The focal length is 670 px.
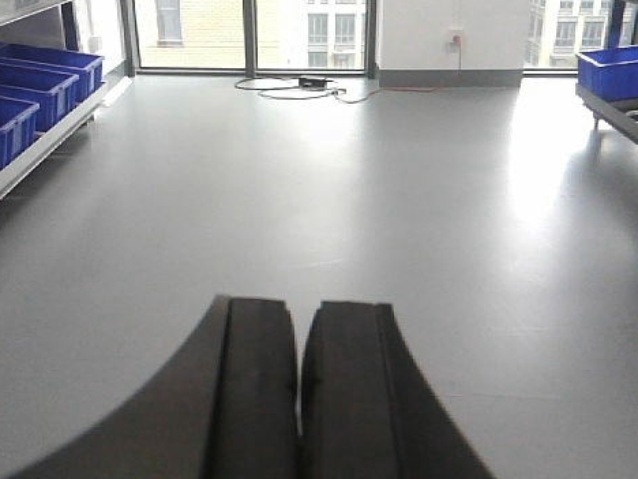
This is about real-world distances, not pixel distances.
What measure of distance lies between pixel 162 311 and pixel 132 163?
1.295 m

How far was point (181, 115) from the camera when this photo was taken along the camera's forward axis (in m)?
3.659

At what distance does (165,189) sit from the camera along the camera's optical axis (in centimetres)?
263.9

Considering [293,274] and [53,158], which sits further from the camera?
[53,158]

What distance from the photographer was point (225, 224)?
2.340 metres

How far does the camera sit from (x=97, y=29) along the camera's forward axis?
3898 mm

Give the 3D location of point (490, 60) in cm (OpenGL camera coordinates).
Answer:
(107.0, 112.1, -421.6)

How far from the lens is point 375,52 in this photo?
441.2 cm

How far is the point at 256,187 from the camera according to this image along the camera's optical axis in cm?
266.5

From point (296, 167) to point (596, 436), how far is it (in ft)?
5.743

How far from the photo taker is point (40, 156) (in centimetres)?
252.4

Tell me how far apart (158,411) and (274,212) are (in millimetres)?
2366

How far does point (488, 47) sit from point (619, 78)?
4.140 feet

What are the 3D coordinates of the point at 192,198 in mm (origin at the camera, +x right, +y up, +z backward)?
(-482, 157, -2553)

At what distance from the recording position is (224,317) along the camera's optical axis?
0.118 m

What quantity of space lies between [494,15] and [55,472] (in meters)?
4.409

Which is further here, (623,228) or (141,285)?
(623,228)

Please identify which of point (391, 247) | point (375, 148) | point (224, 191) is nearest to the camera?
point (391, 247)

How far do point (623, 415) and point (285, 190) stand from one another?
4.938 feet

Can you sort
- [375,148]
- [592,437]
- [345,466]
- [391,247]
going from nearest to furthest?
[345,466]
[592,437]
[391,247]
[375,148]

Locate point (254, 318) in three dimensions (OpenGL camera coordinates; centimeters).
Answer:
(-1.1, -1.4, -11.8)

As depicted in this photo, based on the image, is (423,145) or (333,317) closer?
(333,317)

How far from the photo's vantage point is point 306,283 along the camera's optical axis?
6.465 ft
